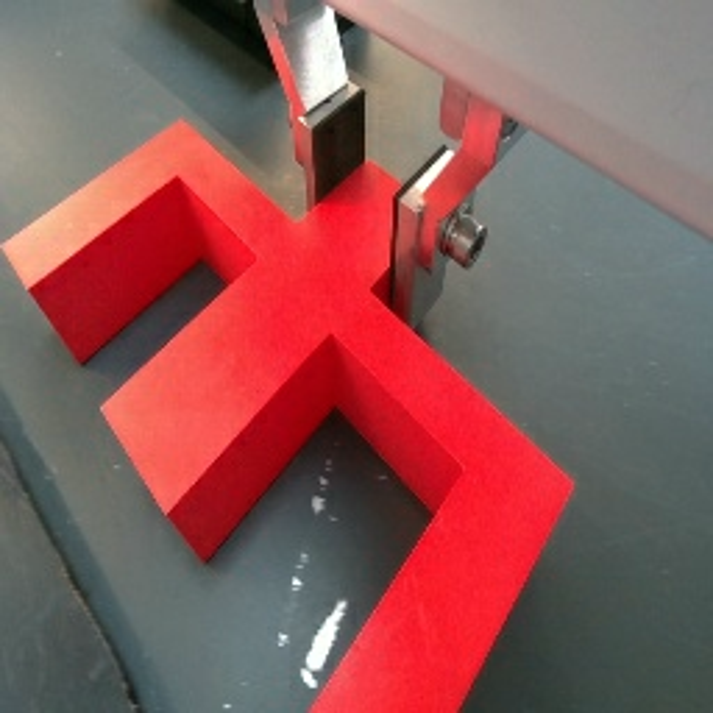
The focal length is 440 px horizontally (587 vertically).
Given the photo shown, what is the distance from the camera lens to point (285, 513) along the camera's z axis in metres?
0.126

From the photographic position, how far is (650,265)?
6.51 inches

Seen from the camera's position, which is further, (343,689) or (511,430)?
(511,430)

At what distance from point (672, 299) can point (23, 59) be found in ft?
1.059

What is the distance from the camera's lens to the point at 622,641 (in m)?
0.110

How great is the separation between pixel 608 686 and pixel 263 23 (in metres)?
0.164

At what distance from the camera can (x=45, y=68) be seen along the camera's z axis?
0.756 ft

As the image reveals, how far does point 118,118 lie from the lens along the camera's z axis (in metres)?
0.210

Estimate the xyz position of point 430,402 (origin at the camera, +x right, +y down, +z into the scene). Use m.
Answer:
(0.021, 0.009, 0.114)

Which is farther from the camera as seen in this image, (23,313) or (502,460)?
(23,313)

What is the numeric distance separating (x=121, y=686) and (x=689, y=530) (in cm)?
15.3

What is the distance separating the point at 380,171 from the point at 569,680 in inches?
5.09

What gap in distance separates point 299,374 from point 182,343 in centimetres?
3.7

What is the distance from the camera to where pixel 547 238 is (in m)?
0.172

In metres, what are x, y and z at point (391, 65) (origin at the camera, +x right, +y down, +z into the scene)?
(0.022, -0.115, 0.227)

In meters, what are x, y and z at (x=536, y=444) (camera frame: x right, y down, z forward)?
(0.058, 0.021, 0.134)

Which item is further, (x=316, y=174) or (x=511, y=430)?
(x=316, y=174)

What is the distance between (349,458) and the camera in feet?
0.437

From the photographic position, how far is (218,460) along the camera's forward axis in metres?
0.110

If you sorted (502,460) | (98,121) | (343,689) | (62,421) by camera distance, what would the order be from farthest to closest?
(98,121), (62,421), (502,460), (343,689)

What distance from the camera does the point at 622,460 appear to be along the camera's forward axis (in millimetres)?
131

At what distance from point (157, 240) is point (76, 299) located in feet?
0.096

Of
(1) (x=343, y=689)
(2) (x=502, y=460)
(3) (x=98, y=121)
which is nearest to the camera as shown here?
(1) (x=343, y=689)
